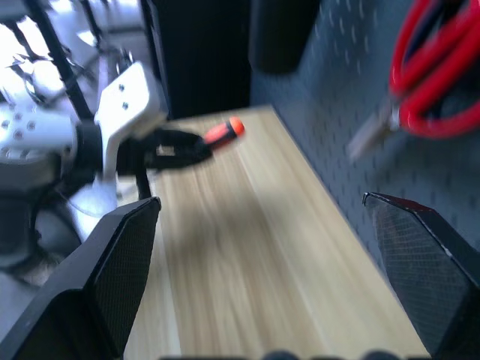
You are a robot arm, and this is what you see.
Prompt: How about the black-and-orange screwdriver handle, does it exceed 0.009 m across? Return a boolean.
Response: true

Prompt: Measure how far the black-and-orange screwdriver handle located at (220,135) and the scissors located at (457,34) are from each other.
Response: roughly 0.211 m

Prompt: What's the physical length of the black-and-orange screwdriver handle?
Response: About 0.044 m, I think.

